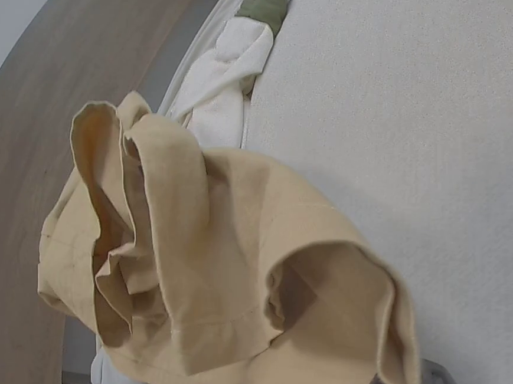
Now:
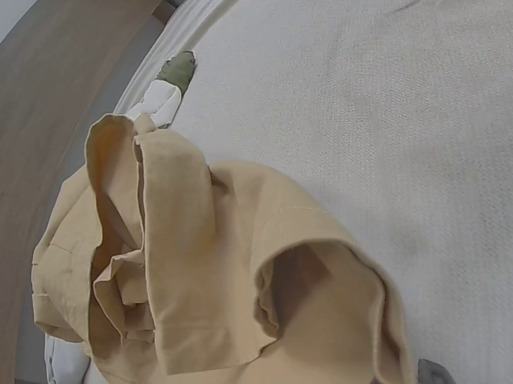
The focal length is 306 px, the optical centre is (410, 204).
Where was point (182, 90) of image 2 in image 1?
[273, 29]
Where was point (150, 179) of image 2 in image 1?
moved
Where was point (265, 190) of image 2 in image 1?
moved
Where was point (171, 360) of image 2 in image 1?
moved
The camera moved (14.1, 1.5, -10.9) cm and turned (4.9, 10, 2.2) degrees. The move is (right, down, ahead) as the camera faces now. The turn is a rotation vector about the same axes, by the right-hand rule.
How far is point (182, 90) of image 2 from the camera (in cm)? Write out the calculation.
Match in image 1: (273, 29)
Lens distortion: too large to triangulate
Depth ≈ 38.0 cm
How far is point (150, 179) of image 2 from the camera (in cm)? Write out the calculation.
Match in image 1: it moved, so can't triangulate
Depth ≈ 11.2 cm
